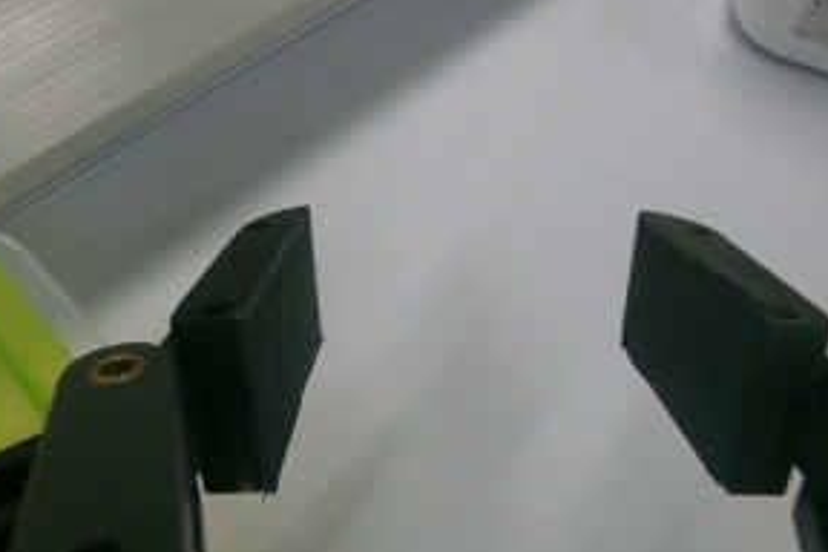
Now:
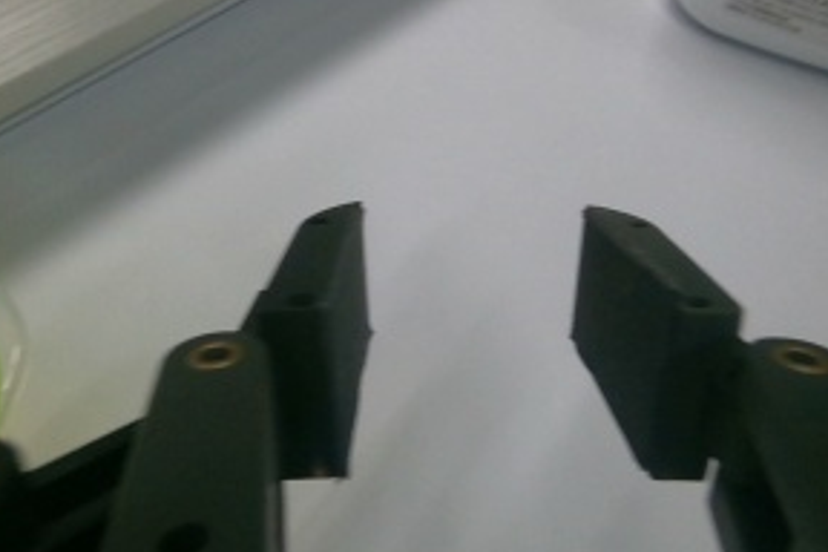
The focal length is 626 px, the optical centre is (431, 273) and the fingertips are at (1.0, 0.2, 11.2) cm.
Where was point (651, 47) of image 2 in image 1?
[713, 74]
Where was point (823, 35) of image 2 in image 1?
out of view
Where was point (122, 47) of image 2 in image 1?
[194, 85]
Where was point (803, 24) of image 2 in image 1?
out of view
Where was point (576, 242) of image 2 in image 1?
[629, 249]
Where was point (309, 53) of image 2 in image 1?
[373, 82]
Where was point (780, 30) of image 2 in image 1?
out of view
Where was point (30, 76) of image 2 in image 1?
[109, 117]
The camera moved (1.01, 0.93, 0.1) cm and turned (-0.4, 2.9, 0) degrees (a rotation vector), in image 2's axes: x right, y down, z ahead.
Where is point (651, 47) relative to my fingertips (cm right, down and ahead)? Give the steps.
Same point in image 1: (713, 74)
Lens distortion: small
Corrected for the turn = (713, 74) rotated by (0.4, -2.9, 0) degrees = (676, 73)
Shift in y = 73 - 47 = 26 px
Pixels from centre = 73 - 273 = -200 px
Depth = (focal length * move down - pixels from centre * move ahead) / shift = (626 * 0.93 - (-200) * 0.1) / 26 = (582.18 - (-20)) / 26 = 602.18 / 26 = 23.2 cm
Right of the camera = (x - centre x) * depth / focal length = (651 - 431) * 23.2 / 626 = 8.2 cm
Down from the camera = (y - centre y) * depth / focal length = (47 - 273) * 23.2 / 626 = -8.4 cm
From the fingertips = (right, down, depth) - fingertips = (8.2, -8.4, 23.2) - (1.0, 0.2, 11.2) = (7.2, -8.6, 12.0) cm
Between the fingers? no
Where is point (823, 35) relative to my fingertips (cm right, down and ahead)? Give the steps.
Same point in image 1: out of view, so can't triangulate
Estimated depth ≈ 22.2 cm
Right of the camera ≈ 14.1 cm
Down from the camera ≈ -8.5 cm
From the fingertips = (right, down, depth) - fingertips = (14.1, -8.5, 22.2) - (1.0, 0.2, 11.2) = (13.1, -8.7, 11.0) cm
Between the fingers? no
